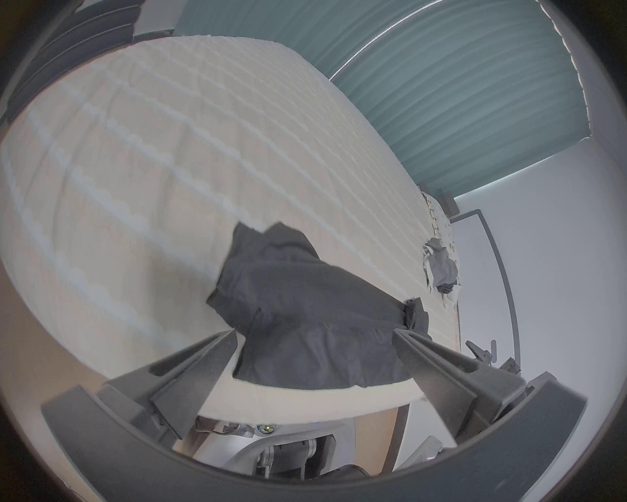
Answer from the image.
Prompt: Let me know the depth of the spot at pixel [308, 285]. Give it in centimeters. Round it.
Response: 22 cm.

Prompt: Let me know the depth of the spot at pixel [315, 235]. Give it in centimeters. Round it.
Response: 27 cm.

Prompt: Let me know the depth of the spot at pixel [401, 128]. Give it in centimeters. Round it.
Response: 113 cm.

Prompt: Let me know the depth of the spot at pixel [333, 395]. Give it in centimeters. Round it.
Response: 20 cm.

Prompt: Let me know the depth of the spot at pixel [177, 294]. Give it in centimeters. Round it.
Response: 13 cm.

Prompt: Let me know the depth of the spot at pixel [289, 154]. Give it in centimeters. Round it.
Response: 29 cm.

